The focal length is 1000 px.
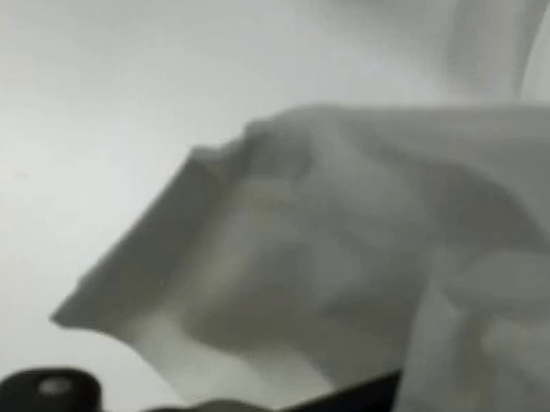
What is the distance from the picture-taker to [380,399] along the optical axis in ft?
0.42

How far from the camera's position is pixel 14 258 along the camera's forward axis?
247 mm

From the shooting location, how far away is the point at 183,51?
22.5 cm

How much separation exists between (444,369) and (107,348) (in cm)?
15.0

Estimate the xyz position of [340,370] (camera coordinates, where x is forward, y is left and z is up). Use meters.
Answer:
(0.151, -0.010, -0.025)

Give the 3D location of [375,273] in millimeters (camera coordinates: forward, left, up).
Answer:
(146, -15, -10)

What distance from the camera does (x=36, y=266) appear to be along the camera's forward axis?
24.9 cm

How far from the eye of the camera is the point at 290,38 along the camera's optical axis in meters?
0.23

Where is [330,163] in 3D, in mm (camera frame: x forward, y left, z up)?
(143, -8, 6)

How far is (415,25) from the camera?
22.4 centimetres

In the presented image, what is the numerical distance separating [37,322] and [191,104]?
0.07 m

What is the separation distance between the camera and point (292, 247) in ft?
0.49

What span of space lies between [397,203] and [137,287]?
0.141 ft

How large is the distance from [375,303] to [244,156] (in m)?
0.03

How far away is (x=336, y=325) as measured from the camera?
0.15m

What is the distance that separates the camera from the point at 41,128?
0.760ft

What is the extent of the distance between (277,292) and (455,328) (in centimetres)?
3.0
